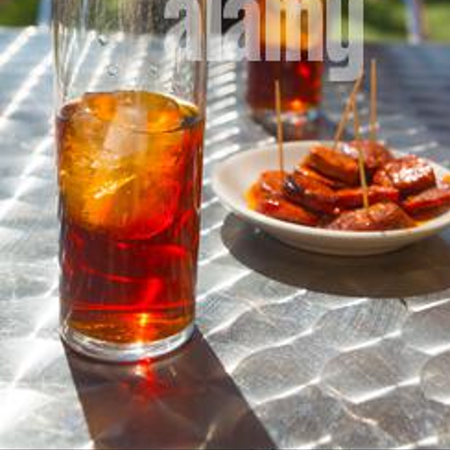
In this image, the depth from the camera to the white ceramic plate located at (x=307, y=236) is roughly 29.0 inches.
